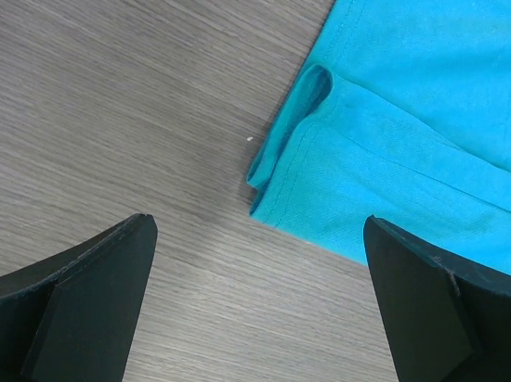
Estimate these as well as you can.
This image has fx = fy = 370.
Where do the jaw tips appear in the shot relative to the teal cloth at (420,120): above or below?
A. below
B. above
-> A.
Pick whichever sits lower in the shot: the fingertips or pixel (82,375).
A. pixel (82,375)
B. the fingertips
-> A.
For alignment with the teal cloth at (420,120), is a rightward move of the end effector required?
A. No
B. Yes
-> B.
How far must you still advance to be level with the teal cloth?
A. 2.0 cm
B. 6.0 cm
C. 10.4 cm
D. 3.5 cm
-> C.
